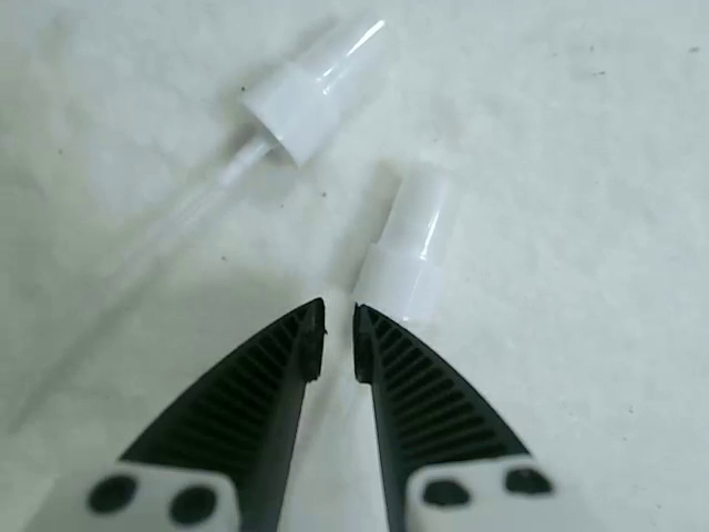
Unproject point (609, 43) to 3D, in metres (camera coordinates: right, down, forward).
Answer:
(0.076, -0.068, 0.154)

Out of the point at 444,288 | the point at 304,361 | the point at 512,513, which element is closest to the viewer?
the point at 512,513

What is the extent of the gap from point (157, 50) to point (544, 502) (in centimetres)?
14.3

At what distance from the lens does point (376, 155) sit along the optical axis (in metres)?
0.149

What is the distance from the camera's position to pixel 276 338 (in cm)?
12.0

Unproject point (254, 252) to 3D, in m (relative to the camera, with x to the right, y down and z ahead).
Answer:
(-0.032, -0.004, 0.147)

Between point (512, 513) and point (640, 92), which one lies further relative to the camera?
point (640, 92)

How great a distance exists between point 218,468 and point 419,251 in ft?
0.275

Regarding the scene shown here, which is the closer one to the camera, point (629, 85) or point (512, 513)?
point (512, 513)

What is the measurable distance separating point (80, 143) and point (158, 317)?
0.173 ft

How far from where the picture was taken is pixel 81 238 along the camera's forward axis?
0.140 m

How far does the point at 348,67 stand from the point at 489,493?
0.117 metres

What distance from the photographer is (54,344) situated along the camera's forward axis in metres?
0.143

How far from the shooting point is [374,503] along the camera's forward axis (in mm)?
156

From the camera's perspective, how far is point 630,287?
0.159m

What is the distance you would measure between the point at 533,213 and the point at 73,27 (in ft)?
0.469

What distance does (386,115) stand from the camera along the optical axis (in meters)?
0.148

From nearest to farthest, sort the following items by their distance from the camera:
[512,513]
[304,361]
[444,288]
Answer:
[512,513]
[304,361]
[444,288]

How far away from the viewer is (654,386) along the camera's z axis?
16.2 centimetres

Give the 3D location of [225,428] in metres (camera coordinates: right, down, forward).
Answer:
(-0.025, 0.030, 0.091)

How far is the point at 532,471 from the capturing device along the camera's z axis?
0.081 metres

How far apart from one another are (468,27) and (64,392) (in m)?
0.159
